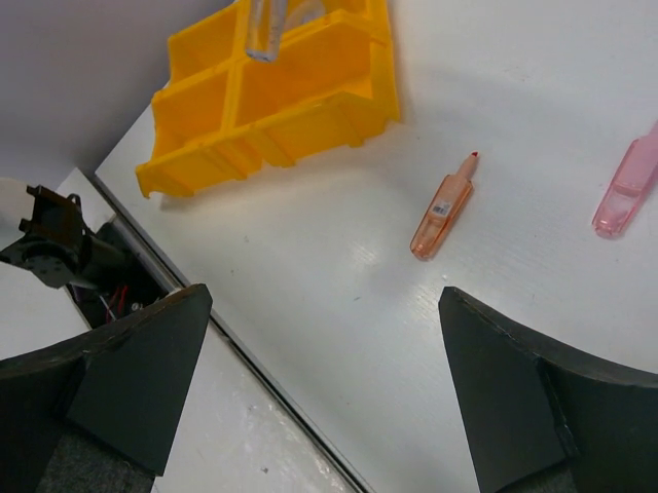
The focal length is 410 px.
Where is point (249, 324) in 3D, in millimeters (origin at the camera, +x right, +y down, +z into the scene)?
(-93, 84, 422)

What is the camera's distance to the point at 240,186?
0.51m

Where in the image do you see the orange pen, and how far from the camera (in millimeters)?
(442, 215), 359 millimeters

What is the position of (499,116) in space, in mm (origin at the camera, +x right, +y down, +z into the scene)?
(155, -123, 387)

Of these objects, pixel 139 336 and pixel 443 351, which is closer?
pixel 139 336

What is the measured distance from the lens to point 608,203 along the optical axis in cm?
31.0

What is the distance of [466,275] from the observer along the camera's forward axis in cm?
34.1

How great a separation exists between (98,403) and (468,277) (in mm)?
303

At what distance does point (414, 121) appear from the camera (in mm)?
430

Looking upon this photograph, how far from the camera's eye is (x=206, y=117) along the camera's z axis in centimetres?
55.7

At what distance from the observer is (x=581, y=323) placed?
11.45 inches

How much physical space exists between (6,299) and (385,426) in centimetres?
66.7

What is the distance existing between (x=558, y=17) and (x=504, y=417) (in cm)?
44.8

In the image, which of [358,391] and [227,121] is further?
[227,121]

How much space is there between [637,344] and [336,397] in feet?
0.75

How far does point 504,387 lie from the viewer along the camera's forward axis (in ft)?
0.30

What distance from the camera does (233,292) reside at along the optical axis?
0.45 m

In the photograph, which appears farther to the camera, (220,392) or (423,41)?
(423,41)
